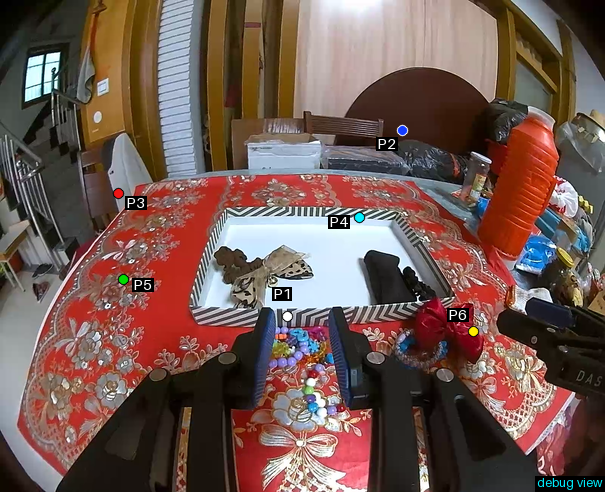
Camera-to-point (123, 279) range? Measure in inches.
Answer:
About 11.6 inches
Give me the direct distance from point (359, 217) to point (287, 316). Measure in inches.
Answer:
About 10.3 inches
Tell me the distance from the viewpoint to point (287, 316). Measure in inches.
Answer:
About 9.4 inches
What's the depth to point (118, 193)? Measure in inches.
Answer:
About 34.6 inches
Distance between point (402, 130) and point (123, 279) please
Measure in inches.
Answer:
About 54.4 inches
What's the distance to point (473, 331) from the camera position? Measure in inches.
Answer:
About 8.8 inches
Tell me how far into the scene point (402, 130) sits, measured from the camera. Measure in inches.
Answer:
About 42.9 inches
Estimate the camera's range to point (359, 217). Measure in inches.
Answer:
About 16.9 inches
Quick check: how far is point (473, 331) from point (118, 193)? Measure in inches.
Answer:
About 54.5 inches
